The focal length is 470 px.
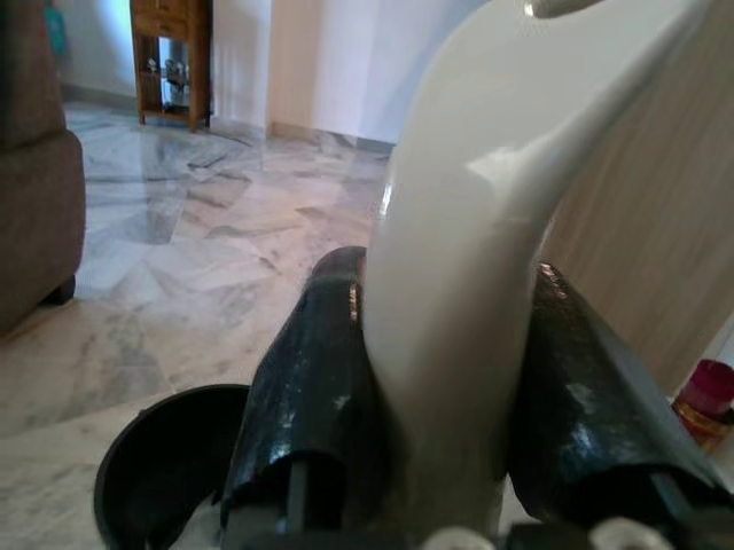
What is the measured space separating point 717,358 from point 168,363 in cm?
126.4

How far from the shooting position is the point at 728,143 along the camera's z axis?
0.853 meters

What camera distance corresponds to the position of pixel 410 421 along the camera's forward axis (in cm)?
6.0

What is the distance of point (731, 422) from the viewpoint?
894mm

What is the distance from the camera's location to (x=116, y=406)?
97.7 cm

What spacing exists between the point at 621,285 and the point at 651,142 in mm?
308

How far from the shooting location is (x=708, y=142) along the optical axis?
85.5cm

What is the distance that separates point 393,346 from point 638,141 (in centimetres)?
98.4

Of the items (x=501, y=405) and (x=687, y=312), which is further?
(x=687, y=312)

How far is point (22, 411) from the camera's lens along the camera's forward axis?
3.053 feet

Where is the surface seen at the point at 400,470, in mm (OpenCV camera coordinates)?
(5, 28, 63)

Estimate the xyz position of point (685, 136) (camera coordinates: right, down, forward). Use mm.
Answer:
(590, -244, 855)

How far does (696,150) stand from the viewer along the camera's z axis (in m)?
0.862

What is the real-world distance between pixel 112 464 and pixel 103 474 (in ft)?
0.074

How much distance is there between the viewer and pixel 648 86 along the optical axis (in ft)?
0.217

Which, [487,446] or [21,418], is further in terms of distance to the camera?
[21,418]

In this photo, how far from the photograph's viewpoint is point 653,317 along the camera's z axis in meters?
1.036

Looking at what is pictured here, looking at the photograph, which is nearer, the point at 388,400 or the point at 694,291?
the point at 388,400

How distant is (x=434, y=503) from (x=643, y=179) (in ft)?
3.288

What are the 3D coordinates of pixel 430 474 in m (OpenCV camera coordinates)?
(0.009, 0.028, 0.063)

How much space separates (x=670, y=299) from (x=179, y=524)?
1.065 m
